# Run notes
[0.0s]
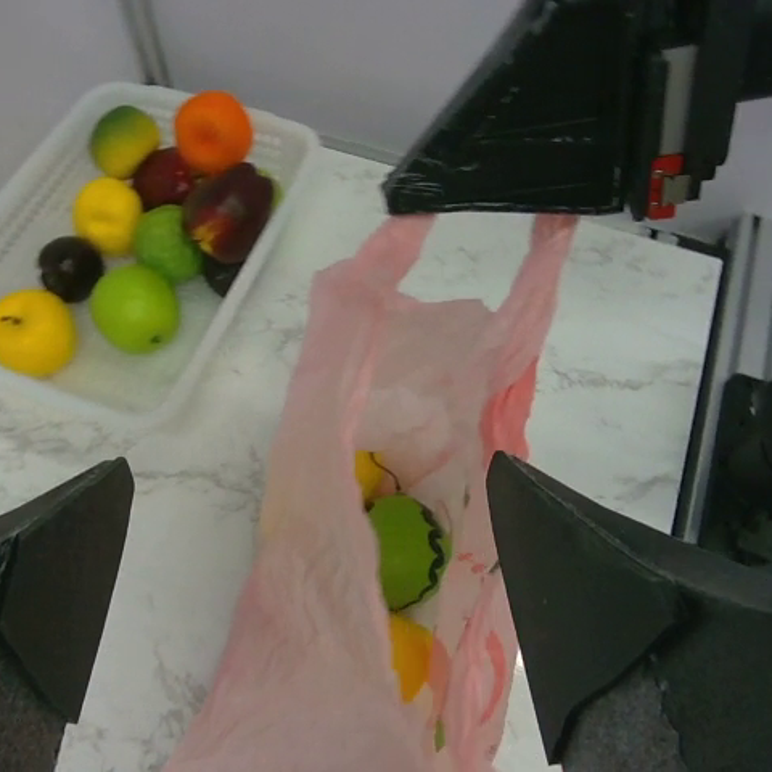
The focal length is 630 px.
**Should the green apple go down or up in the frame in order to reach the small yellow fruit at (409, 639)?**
down

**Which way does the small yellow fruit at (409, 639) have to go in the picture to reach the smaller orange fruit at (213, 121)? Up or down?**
up

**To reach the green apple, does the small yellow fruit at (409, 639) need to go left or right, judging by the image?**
left

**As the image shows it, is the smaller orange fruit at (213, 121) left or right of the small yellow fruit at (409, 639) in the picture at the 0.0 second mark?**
left

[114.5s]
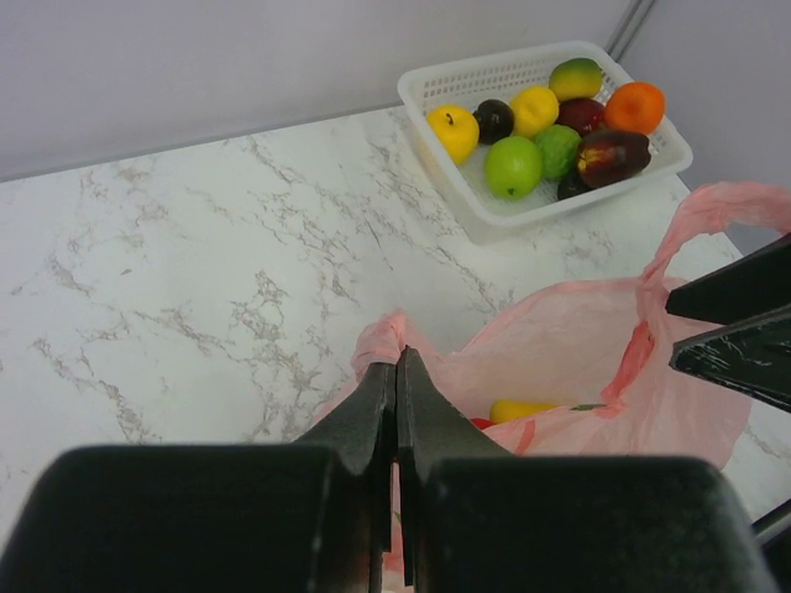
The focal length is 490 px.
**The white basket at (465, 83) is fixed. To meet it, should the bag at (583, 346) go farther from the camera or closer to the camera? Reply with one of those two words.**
farther

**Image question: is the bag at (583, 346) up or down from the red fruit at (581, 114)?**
down

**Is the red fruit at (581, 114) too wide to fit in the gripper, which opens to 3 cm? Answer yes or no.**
yes

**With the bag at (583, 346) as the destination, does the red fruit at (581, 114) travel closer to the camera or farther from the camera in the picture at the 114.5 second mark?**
closer

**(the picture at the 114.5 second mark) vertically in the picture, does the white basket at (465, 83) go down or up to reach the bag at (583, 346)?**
down

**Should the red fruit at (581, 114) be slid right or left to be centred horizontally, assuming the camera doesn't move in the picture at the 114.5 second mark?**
left

